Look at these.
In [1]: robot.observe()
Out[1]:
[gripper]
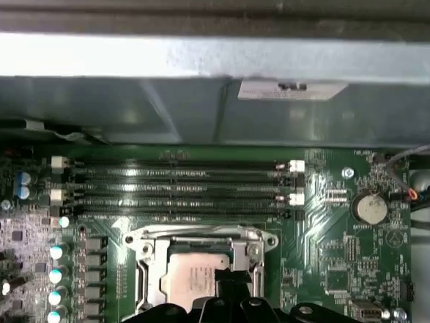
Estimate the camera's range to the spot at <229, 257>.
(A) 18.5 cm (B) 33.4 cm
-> A
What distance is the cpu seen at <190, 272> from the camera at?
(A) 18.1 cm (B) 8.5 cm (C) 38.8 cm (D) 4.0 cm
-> A
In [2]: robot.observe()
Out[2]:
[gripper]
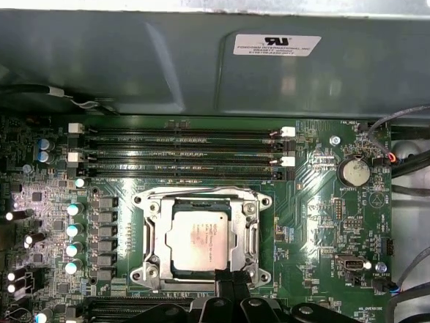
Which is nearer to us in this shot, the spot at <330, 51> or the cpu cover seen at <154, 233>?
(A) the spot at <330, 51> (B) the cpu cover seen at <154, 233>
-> A
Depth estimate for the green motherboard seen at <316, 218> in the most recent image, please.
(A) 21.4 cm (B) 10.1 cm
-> A
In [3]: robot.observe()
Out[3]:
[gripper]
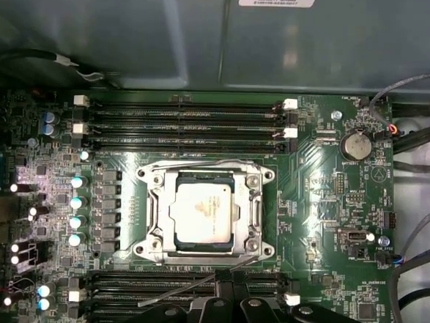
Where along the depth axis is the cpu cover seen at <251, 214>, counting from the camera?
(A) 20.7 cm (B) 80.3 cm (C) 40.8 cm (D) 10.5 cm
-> A
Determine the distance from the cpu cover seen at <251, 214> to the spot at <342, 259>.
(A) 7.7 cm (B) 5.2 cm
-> A
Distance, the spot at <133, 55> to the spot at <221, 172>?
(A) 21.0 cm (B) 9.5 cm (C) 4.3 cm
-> B
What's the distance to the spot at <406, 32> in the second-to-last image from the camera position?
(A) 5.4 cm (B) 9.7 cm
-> B
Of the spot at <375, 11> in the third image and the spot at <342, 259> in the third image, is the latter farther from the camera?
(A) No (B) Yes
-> B
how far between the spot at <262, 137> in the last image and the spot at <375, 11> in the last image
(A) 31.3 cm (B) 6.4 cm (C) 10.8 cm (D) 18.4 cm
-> C
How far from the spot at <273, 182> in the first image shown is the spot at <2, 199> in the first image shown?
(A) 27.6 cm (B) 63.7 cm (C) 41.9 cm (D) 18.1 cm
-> D
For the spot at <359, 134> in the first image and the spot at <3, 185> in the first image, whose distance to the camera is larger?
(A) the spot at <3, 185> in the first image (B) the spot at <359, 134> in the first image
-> A
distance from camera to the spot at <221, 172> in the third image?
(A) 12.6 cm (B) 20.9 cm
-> B
